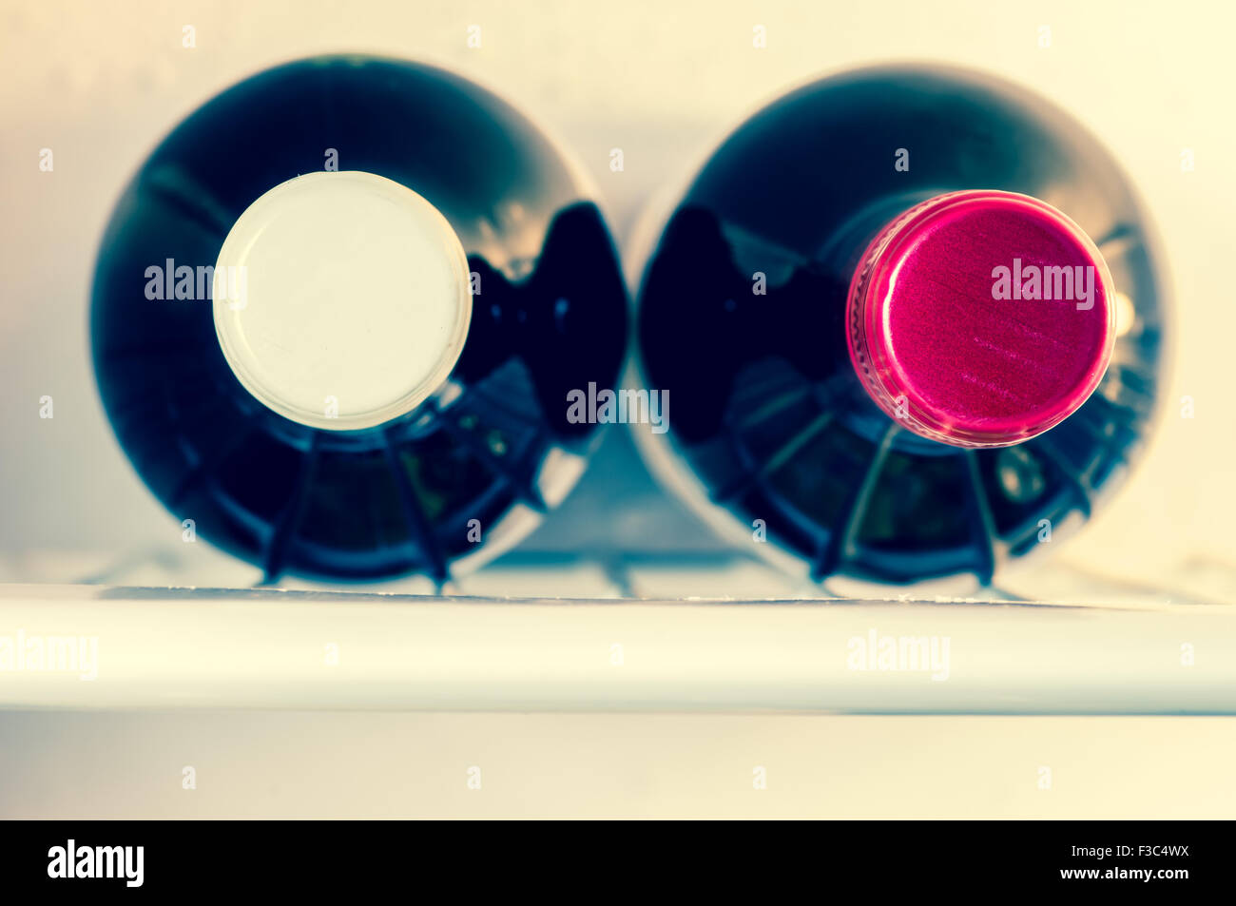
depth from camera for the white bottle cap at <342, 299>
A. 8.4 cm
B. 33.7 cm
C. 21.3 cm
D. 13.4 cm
D. 13.4 cm
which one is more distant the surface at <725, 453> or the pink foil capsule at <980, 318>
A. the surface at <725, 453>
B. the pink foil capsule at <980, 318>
A. the surface at <725, 453>
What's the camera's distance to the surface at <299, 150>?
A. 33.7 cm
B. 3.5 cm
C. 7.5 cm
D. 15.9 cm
D. 15.9 cm
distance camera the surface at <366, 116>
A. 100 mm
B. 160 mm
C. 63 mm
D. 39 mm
B. 160 mm
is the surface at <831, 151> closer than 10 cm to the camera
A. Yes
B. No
B. No
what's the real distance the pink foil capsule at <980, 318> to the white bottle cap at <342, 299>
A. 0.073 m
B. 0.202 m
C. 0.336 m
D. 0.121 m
A. 0.073 m
